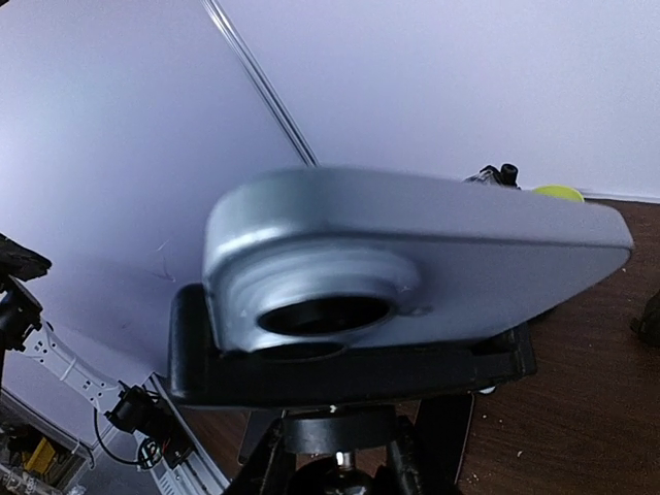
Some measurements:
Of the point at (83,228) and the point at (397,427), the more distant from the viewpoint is the point at (83,228).
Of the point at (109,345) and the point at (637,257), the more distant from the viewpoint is the point at (109,345).
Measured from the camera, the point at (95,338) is 66 centimeters away.
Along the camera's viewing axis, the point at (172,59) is 71 centimeters out.
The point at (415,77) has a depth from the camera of 62 centimeters.
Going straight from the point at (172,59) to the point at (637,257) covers 102 centimeters.
